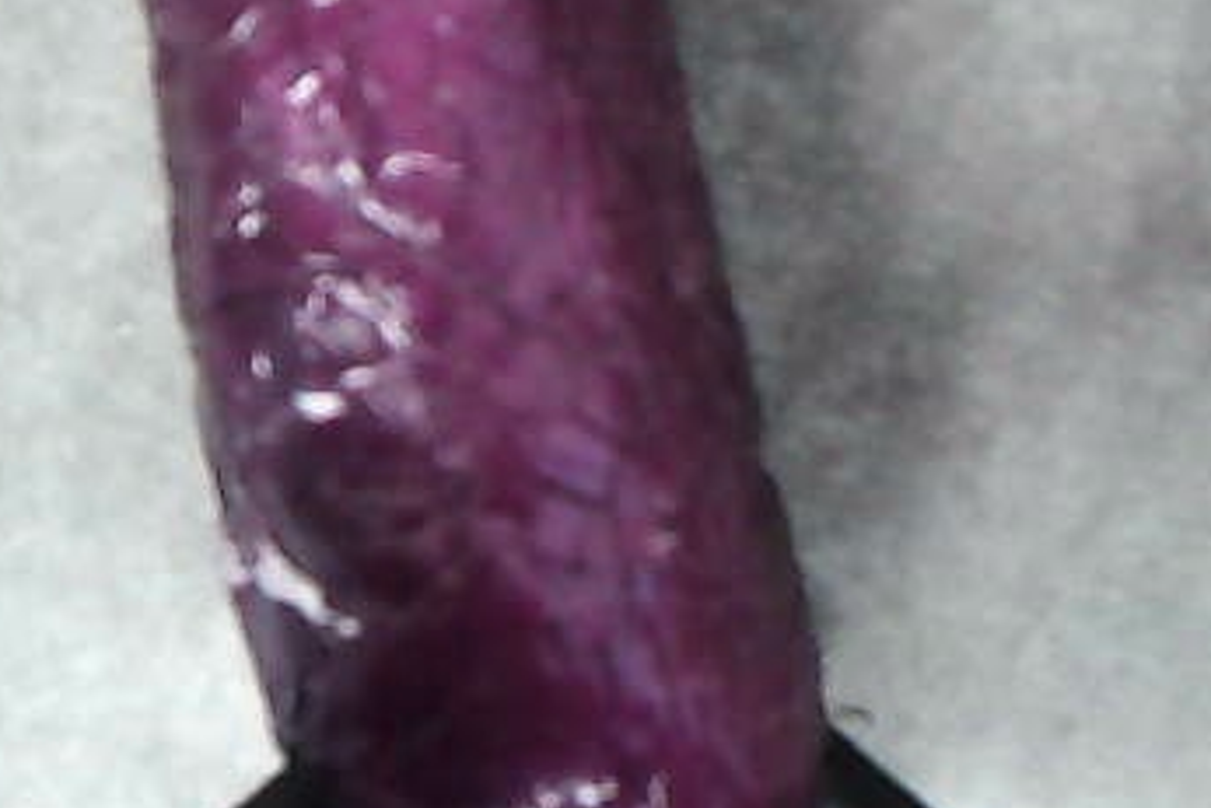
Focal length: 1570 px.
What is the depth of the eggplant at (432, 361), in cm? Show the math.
Real size ≈ 3.4 cm
Edges: (202, 404), (728, 306)
Apparent size = √((728 − 202)² + (404 − 306)²) = 535 px
Depth = focal length × real size / apparent size = 1570 × 3.4 / 535 = 10.0 cm
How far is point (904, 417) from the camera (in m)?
0.131
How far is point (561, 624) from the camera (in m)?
0.096
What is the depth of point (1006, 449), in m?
0.130
